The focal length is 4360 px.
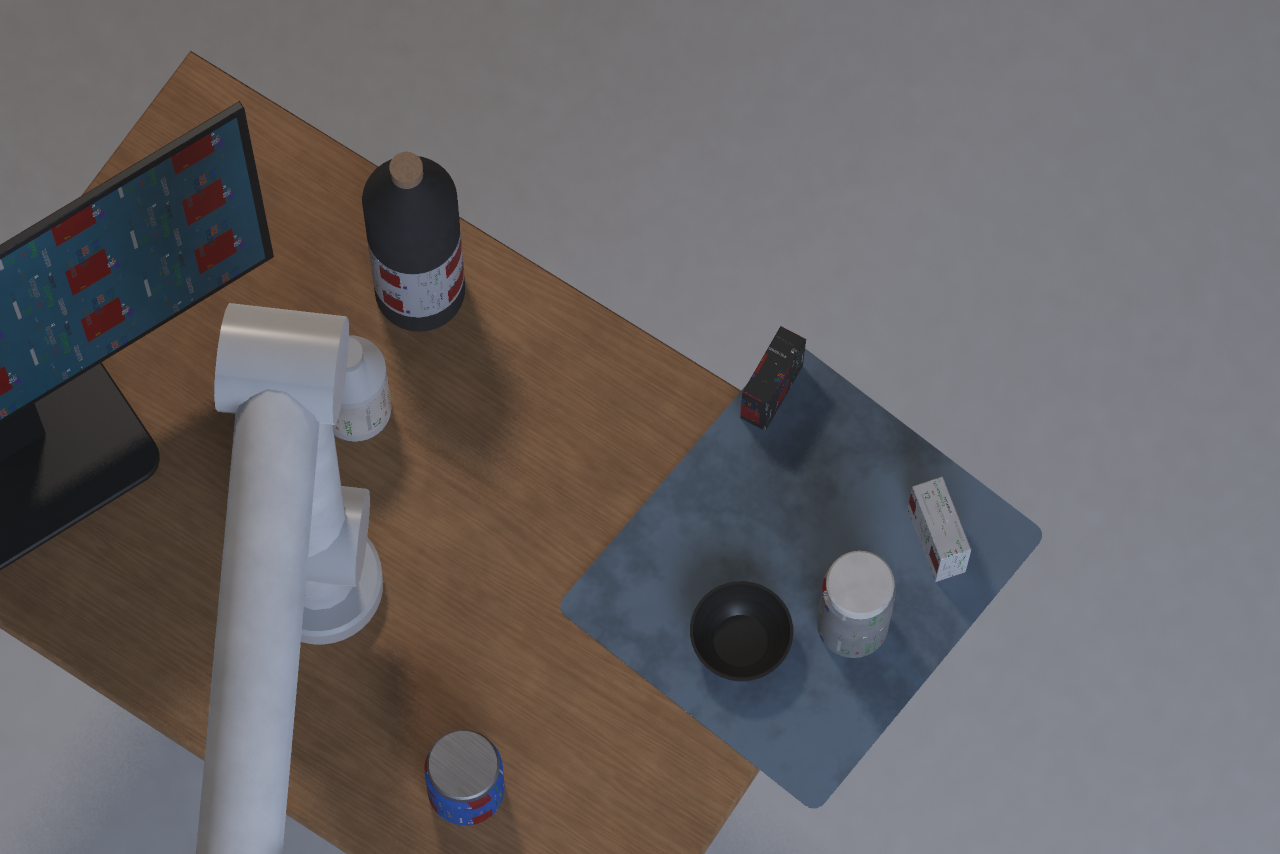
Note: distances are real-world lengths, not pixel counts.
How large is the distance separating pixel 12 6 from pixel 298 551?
1.84m

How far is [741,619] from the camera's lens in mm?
4127

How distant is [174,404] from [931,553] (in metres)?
0.74

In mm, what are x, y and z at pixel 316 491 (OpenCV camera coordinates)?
(-282, 56, 3803)

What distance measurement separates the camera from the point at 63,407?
4.19 metres

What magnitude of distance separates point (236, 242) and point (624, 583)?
0.49 m

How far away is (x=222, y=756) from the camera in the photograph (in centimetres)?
353.0

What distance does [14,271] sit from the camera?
3779 millimetres

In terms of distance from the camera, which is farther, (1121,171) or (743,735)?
(1121,171)

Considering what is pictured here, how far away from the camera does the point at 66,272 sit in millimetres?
3849

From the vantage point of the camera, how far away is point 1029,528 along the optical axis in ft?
13.66

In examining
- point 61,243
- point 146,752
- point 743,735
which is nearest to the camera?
point 61,243

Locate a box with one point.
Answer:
(939, 529)

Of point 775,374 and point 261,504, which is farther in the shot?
point 775,374

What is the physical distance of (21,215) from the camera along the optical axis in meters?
5.16

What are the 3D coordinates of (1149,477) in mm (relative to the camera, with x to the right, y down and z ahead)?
(591, 59, 5060)

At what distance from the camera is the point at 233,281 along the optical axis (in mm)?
4107

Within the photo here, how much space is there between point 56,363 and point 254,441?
19.65 inches
